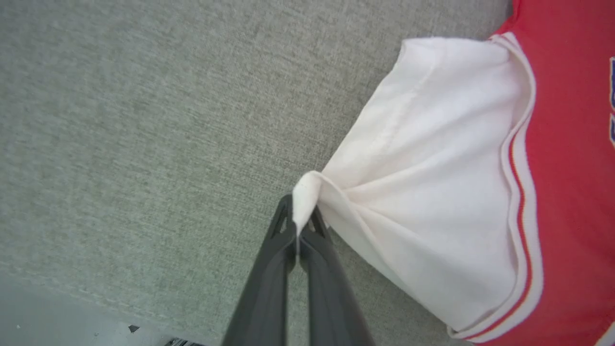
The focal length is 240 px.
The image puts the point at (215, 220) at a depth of 99 mm.
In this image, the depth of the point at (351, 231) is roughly 99 mm.
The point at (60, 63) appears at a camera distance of 90 mm.
